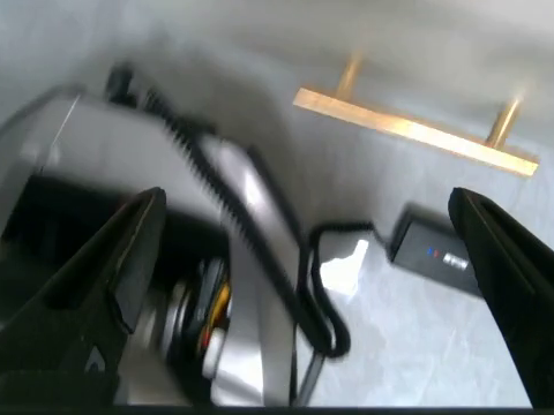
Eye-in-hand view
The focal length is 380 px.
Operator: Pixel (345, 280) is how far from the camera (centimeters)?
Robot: Close to 71.7 centimeters.
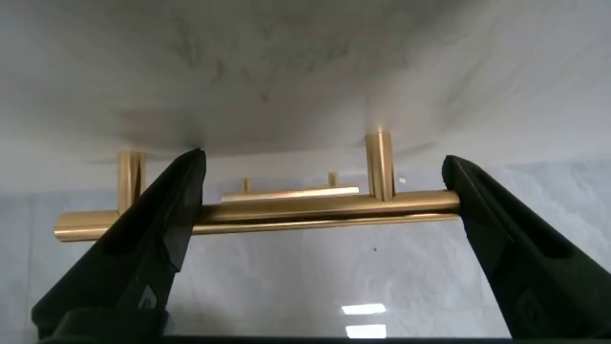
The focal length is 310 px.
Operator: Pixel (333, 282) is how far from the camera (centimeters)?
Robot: Close to 51.1 centimeters.
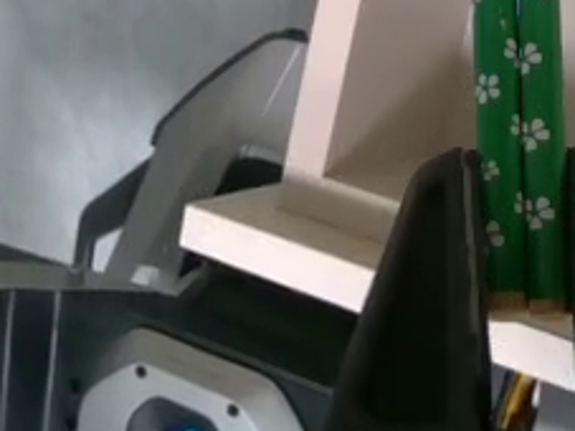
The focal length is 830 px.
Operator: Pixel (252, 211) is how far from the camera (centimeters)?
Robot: Close to 32.5 centimeters.
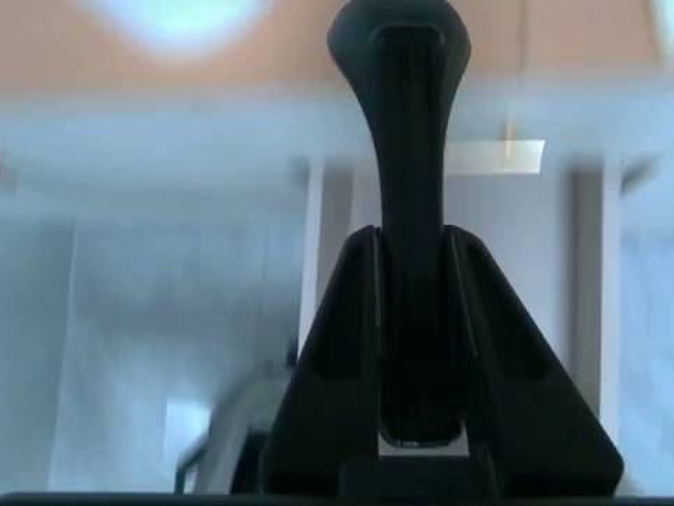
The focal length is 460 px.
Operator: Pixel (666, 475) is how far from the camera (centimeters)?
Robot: Close to 84.9 centimeters.
